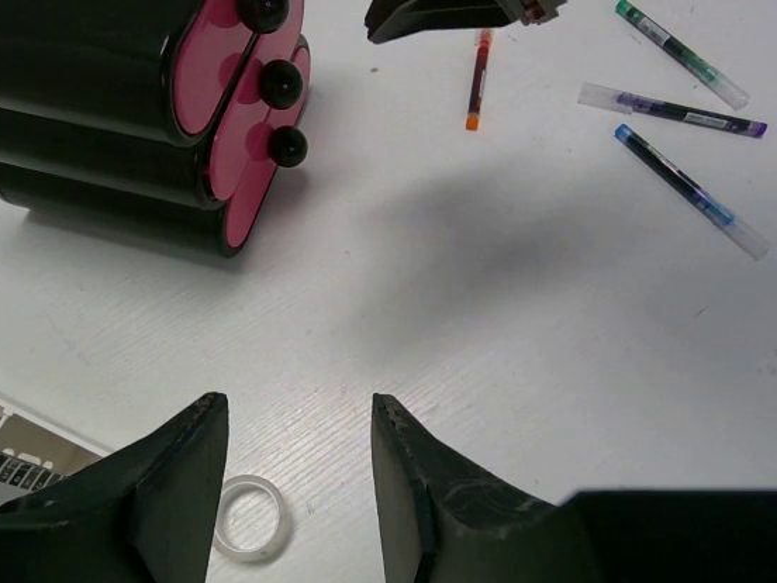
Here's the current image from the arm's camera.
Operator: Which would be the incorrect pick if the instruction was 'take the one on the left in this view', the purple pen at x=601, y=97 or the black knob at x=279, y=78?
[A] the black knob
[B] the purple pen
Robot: B
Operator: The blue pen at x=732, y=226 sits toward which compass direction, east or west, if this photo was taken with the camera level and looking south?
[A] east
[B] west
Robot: B
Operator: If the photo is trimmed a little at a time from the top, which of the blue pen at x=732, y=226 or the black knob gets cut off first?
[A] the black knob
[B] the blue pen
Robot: A
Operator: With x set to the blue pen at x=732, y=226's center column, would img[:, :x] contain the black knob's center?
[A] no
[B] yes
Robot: B
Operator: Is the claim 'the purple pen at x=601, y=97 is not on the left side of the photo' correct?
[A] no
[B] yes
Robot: B
